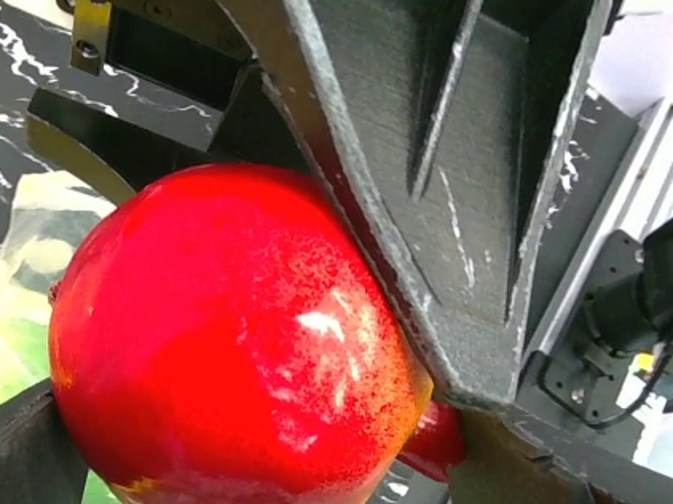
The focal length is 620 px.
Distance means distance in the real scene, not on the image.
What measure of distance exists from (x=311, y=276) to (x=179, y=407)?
29 mm

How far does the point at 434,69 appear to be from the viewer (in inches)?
4.35

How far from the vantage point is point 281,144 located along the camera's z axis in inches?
6.84

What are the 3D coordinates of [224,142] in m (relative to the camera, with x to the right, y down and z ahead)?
(-0.032, -0.031, 0.179)

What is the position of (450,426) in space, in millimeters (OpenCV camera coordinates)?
(23, 36, 128)

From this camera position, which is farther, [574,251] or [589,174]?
[589,174]

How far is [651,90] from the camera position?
2.511 feet

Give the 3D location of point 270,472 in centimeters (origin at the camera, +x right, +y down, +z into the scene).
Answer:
(-1.0, 3.4, 9.3)

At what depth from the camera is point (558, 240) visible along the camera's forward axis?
0.620 metres

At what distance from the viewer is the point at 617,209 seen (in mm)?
661

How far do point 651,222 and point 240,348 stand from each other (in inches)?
26.43

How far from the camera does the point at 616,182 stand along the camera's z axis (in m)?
0.682

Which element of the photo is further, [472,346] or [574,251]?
[574,251]

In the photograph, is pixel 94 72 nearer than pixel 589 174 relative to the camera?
Yes

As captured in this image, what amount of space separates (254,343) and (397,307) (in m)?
0.024

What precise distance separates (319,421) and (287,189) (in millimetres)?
39

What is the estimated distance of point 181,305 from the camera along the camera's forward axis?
9.2 cm

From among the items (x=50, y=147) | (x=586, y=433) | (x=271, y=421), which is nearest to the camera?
(x=271, y=421)

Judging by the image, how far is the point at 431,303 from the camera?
9.7 cm

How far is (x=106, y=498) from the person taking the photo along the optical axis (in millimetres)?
310

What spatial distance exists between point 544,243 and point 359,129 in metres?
0.546

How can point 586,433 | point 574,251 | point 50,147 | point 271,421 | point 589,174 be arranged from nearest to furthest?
point 271,421 → point 50,147 → point 586,433 → point 574,251 → point 589,174

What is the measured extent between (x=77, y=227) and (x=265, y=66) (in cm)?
20.0
